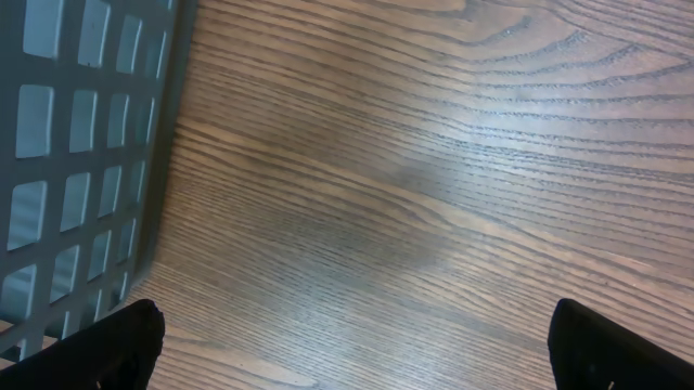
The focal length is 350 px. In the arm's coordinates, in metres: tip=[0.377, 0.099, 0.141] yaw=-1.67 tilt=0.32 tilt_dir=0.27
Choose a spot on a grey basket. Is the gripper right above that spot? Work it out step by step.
Grey basket: pixel (65, 163)
Spot straight below the gripper: (374, 212)
Error right in the picture: about -0.120 m
Error up in the picture: about 0.039 m
Picture right, in the arm's axes = (cos(yaw), sin(yaw)) = (cos(-1.67), sin(-1.67)) = (-0.099, -0.995)
Picture up, in the arm's axes = (-sin(yaw), cos(yaw)) = (0.995, -0.099)
Move = error right * picture right + error up * picture up = -0.120 * (-0.099, -0.995) + 0.039 * (0.995, -0.099) = (0.051, 0.116) m
Target = tip + move = (0.377, 0.099) + (0.051, 0.116) = (0.428, 0.215) m
Length of the move = sqrt(0.051^2 + 0.116^2) = 0.127 m
Lined up (within 0.02 m)? 0.127 >= 0.02, so no
